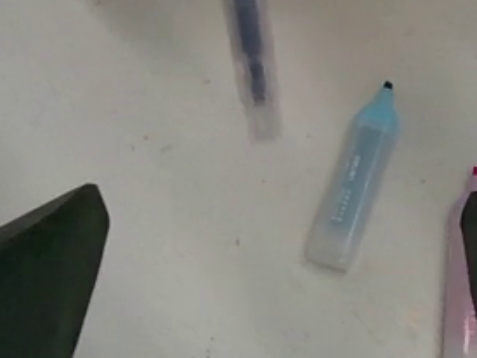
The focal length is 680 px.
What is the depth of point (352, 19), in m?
0.394
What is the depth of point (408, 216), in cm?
34.4
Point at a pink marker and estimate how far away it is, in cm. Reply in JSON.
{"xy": [462, 355], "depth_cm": 30.8}
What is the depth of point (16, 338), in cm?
10.7
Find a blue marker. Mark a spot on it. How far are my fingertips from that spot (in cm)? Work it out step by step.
Where the fingertips would meet: pixel (281, 208), depth: about 14.9 cm
Blue marker: pixel (342, 216), depth: about 33.6 cm
Ahead = object depth - fingertip depth = 33.6 - 14.9 = 18.7 cm
Right of the fingertips: about 2.2 cm
Down from the fingertips: about 2.5 cm
Total distance = sqrt(ahead^2 + right^2 + down^2) = sqrt(18.7^2 + 2.2^2 + 2.5^2) = 19.0 cm
